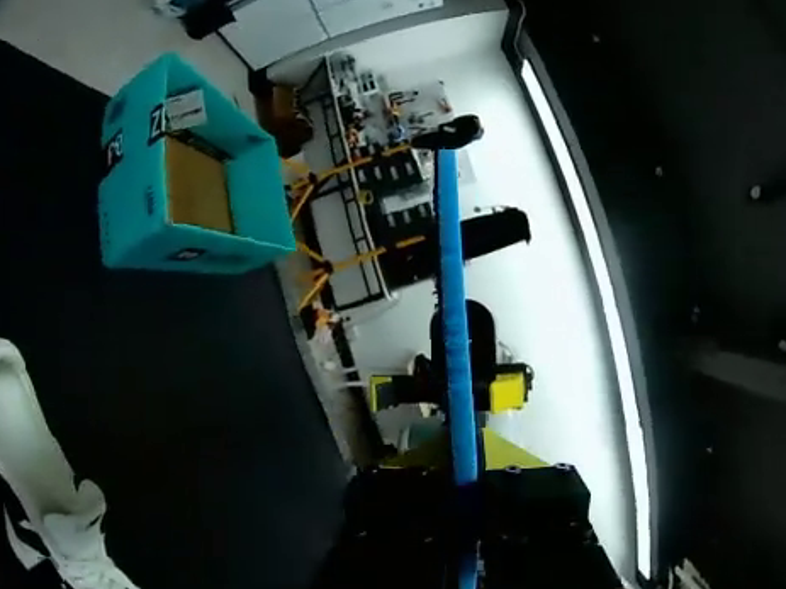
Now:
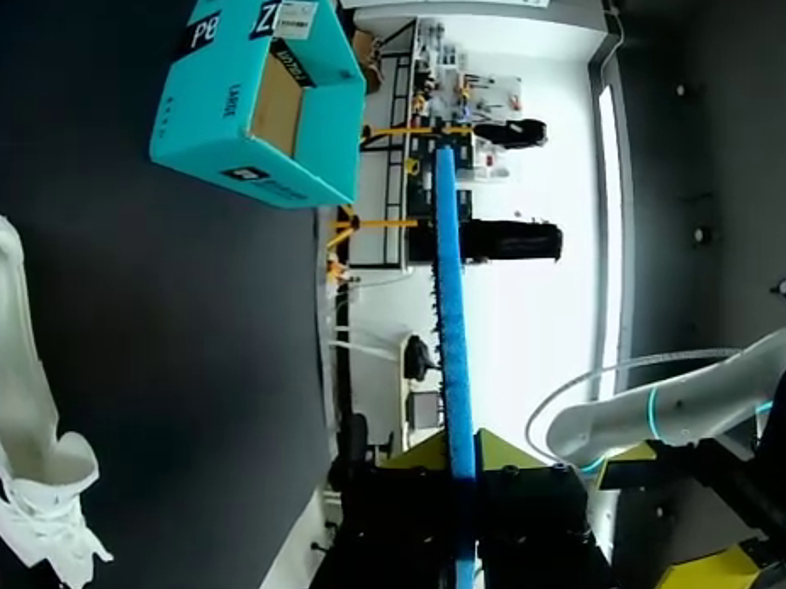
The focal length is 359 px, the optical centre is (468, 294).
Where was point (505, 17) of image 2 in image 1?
[407, 28]
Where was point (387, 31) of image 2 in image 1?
[302, 78]
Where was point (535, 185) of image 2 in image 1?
[488, 177]
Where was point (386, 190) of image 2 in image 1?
[349, 228]
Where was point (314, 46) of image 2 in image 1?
[216, 125]
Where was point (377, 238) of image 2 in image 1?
[356, 274]
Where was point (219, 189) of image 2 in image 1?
[177, 273]
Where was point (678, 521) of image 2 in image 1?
[731, 451]
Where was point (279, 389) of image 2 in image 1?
[284, 437]
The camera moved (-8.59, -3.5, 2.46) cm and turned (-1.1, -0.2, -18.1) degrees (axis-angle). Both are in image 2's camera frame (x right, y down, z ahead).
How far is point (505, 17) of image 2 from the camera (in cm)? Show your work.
In image 1: (407, 28)
Lens distortion: too large to triangulate
Estimated depth: about 252.0 cm
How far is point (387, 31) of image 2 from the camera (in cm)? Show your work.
In image 1: (302, 78)
Lens distortion: too large to triangulate
Estimated depth: about 268.6 cm
